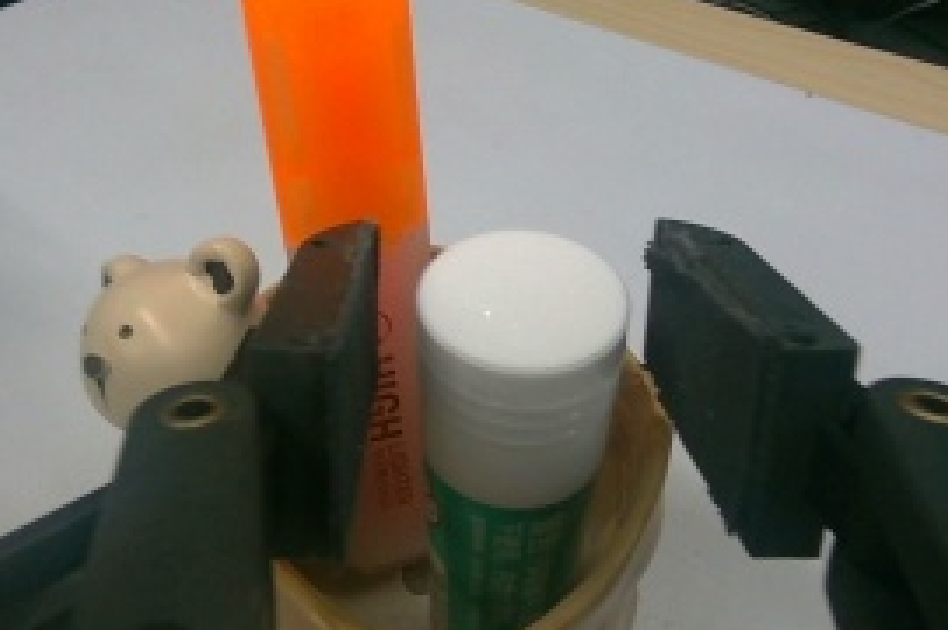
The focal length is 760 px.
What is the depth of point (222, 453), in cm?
6.2
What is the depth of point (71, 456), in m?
0.203
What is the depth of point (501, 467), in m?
0.092
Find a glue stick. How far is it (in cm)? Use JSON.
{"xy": [522, 299], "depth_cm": 8.9}
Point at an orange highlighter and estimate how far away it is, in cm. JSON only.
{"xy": [327, 22], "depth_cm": 10.4}
